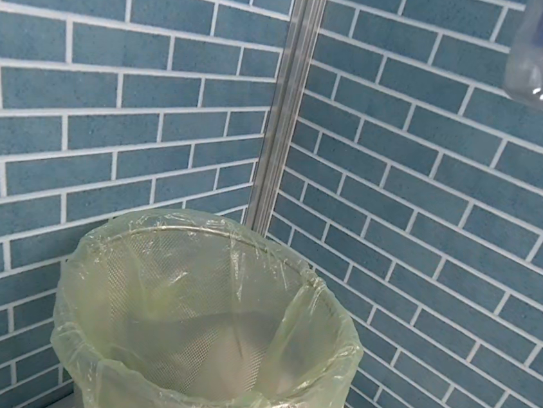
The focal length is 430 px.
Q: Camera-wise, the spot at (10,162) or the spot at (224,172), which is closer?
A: the spot at (10,162)
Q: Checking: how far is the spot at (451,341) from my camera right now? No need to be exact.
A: 63 cm
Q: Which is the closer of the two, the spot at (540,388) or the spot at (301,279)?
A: the spot at (301,279)
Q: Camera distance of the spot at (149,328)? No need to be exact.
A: 53 cm
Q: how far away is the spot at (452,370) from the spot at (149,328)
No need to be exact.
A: 45 cm
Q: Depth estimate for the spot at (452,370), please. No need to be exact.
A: 64 cm
